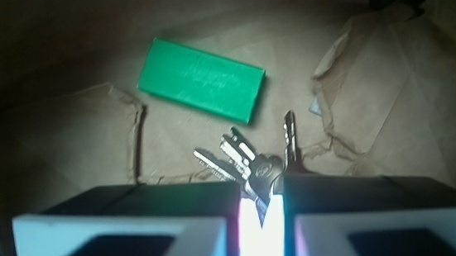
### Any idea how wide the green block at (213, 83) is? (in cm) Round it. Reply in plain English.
Side to side, the width of the green block at (213, 83) is about 3 cm.

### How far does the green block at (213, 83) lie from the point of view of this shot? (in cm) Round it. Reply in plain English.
The distance from the camera to the green block at (213, 83) is 14 cm.

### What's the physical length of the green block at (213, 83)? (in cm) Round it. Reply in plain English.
The true length of the green block at (213, 83), not its pixel size, is 6 cm.

